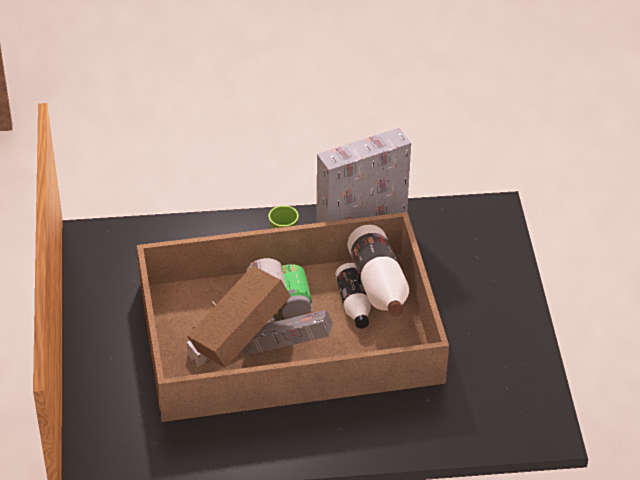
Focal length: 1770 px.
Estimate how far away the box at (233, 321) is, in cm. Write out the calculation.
Physical size ≈ 21.9 cm
Opposite edges: (203, 354), (276, 277)
Apparent size = √((276 - 203)² + (354 - 277)²) = 106 px
Depth = focal length × physical size / apparent size = 1770 × 21.9 / 106 = 365.7 cm
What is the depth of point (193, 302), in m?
3.875
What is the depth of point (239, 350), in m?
3.639
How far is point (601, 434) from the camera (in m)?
4.787
